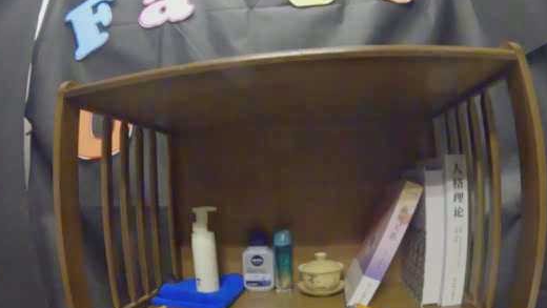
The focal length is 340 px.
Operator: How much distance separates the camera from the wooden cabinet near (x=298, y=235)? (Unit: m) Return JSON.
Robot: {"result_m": 0.643}
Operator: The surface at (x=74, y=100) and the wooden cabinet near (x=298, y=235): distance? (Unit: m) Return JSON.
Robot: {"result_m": 0.482}
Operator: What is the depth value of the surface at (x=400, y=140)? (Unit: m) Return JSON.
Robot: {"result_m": 0.629}
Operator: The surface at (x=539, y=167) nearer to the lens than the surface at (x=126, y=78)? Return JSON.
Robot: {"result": true}
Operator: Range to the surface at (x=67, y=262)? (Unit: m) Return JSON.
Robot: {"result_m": 0.340}
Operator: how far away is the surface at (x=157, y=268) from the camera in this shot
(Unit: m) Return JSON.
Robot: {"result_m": 0.579}
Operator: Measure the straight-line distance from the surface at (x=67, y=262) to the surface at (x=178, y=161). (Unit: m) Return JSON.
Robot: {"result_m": 0.382}
